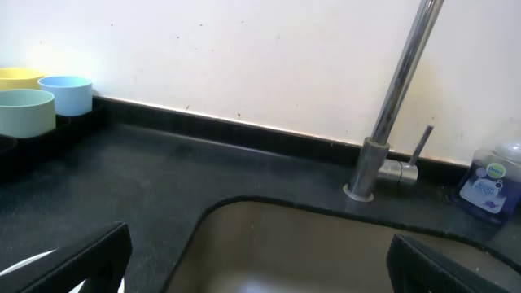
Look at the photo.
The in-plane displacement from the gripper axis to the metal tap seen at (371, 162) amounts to 6.3 in to the right and 5.0 in down.
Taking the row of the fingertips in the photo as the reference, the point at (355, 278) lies below it.
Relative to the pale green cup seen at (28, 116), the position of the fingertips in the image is lower.
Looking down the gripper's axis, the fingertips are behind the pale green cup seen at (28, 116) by 10.1 in.
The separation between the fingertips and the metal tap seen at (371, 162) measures 13.3 in.
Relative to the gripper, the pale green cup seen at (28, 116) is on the left.
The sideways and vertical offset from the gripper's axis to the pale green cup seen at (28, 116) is 12.3 in to the left and 2.1 in down.
